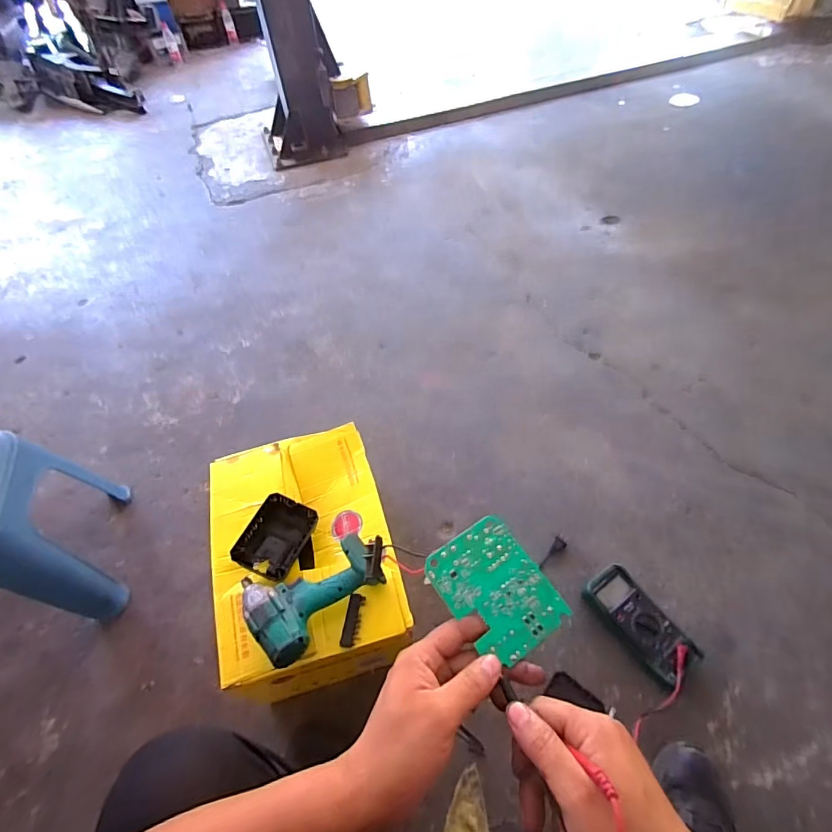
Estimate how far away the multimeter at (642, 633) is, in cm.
79.7
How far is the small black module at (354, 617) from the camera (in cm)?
66.4
